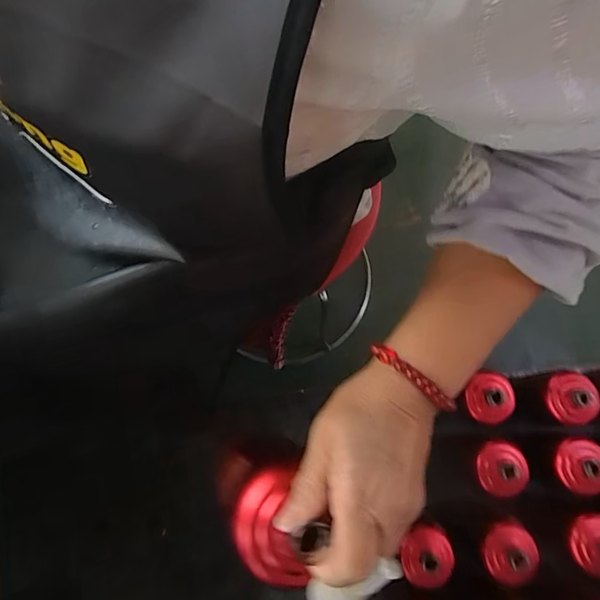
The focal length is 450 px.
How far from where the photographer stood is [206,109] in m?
0.15

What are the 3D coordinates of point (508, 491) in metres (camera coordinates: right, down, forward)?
(0.291, 0.267, 0.625)

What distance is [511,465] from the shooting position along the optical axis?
0.61m

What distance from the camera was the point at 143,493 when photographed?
80.1cm

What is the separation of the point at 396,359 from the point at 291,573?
15.0 centimetres

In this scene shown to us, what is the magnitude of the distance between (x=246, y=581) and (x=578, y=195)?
2.636ft

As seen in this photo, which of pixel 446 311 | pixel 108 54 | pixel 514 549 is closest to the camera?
pixel 108 54

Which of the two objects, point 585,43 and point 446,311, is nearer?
point 585,43

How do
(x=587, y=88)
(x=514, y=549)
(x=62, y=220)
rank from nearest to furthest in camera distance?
1. (x=587, y=88)
2. (x=62, y=220)
3. (x=514, y=549)

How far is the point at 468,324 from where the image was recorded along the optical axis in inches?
10.63

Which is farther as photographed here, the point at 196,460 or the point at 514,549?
the point at 196,460

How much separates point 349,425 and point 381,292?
2.391 feet

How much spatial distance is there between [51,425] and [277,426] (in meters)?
0.38

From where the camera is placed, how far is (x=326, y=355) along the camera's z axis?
3.047ft

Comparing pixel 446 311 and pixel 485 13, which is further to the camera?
pixel 446 311

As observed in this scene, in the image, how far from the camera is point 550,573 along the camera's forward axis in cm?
70.6

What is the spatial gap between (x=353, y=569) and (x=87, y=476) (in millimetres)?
687

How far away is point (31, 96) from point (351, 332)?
0.81 meters

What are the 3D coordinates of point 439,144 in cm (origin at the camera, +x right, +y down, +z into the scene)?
(28.8, -32.1, 92.5)

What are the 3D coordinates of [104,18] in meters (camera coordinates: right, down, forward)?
(-0.061, -0.088, 0.140)

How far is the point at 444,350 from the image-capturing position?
0.884 feet

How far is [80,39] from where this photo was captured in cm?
14.9

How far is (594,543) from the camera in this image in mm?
605
